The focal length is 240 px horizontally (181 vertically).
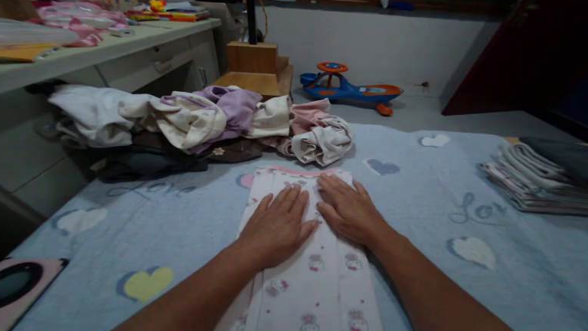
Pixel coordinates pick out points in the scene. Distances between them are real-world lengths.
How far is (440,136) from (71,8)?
3.538ft

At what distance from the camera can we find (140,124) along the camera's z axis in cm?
45.8

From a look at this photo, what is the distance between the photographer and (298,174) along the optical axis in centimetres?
50.2

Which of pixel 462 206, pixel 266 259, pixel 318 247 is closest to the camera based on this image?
pixel 266 259

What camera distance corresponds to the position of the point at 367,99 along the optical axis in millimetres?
1837

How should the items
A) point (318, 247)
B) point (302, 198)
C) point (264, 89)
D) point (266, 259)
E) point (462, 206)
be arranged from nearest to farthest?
point (266, 259) < point (318, 247) < point (302, 198) < point (462, 206) < point (264, 89)

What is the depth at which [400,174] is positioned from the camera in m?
0.53

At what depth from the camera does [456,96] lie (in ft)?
5.81

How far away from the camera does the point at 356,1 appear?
153.9 cm

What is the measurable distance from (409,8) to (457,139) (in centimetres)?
182.8

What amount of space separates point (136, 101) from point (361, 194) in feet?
1.49

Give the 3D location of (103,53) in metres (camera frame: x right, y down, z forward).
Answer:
(-0.389, -0.302, 0.444)

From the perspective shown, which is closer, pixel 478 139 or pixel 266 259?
pixel 266 259

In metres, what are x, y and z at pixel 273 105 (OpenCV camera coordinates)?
(-0.044, -0.174, 0.496)

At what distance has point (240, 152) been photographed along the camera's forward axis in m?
0.51

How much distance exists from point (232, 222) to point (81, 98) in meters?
0.37

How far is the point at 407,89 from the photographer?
211.8 centimetres

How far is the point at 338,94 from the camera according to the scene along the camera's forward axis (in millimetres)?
1853

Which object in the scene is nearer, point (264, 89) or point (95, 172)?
point (95, 172)

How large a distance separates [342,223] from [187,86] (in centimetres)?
102.6

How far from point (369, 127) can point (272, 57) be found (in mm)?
529

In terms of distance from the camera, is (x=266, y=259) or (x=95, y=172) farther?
(x=95, y=172)

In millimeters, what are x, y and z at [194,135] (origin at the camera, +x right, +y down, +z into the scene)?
(-176, -71, 417)
